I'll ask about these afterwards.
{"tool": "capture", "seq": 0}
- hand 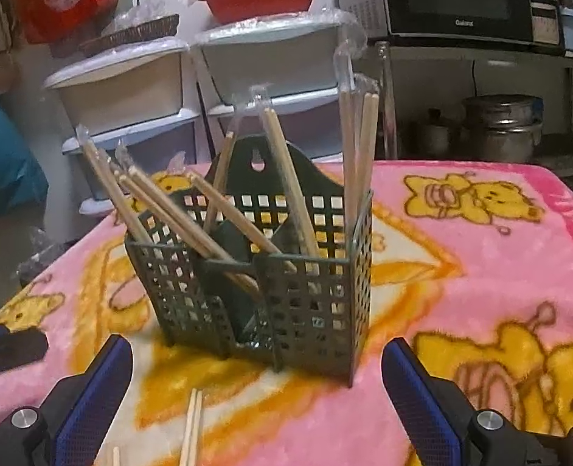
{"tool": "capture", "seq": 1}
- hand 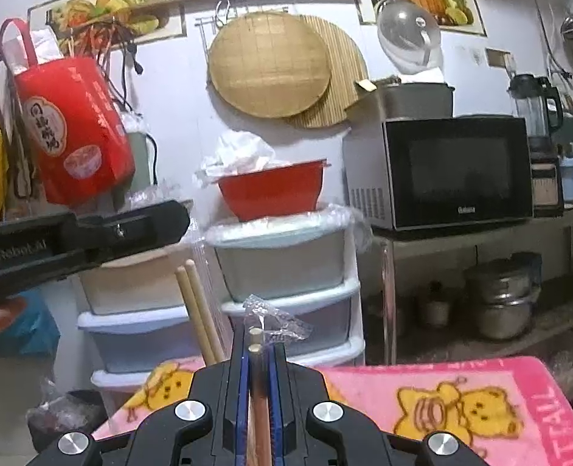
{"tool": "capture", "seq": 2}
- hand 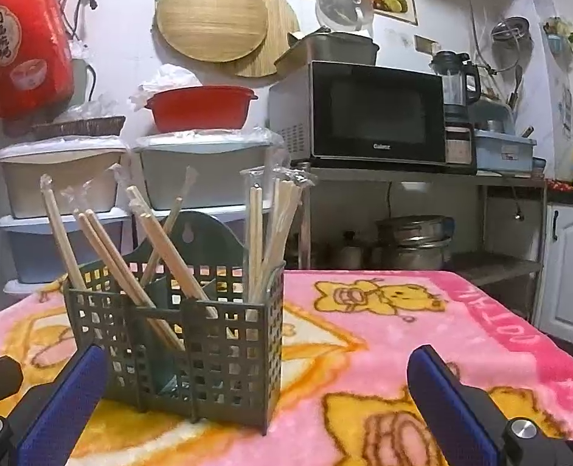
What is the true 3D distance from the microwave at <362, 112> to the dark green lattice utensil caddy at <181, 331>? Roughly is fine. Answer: 812 mm
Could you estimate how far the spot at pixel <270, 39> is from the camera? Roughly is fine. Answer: 1179 mm
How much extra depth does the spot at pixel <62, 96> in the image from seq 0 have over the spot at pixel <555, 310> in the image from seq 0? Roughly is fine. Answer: 443 mm
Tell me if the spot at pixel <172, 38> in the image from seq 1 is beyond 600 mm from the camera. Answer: Yes
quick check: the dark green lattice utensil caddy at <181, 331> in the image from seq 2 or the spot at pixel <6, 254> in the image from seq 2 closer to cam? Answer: The dark green lattice utensil caddy at <181, 331> in the image from seq 2
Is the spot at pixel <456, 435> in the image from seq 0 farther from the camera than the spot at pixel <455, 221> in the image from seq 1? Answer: No
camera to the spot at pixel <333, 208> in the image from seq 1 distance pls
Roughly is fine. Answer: 842 mm
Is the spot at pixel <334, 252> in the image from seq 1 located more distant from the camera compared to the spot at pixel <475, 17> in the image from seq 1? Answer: No
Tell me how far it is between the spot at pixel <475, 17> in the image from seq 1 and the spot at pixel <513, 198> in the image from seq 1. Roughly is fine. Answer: 927 mm
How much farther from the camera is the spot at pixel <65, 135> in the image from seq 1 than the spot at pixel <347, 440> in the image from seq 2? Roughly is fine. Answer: 556 mm
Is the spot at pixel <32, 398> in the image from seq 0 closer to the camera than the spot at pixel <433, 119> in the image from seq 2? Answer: Yes
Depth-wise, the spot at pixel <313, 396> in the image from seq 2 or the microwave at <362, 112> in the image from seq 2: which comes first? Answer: The spot at pixel <313, 396> in the image from seq 2
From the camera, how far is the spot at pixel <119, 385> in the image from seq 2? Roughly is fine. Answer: 278 mm
